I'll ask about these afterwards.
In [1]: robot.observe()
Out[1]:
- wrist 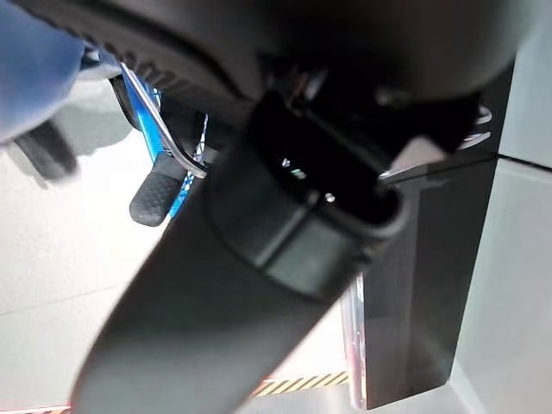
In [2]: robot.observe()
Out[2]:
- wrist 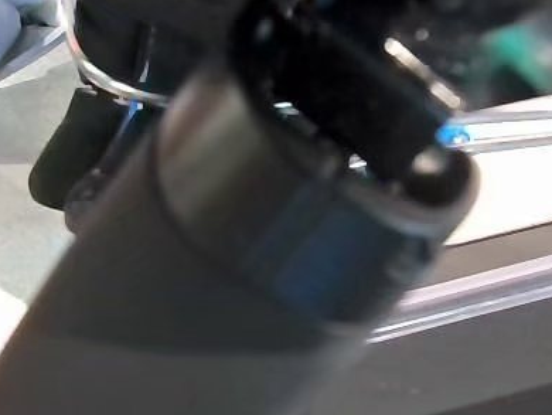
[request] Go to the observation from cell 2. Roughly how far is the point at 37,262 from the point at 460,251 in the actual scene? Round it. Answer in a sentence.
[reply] The point at 460,251 lies at a distance from the point at 37,262 of about 0.47 m.
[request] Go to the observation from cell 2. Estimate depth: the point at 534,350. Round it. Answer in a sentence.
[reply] The z-distance from the camera to the point at 534,350 is 0.42 m.
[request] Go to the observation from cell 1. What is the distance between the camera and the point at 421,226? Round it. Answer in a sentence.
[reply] The point at 421,226 sits 0.49 m from the camera.
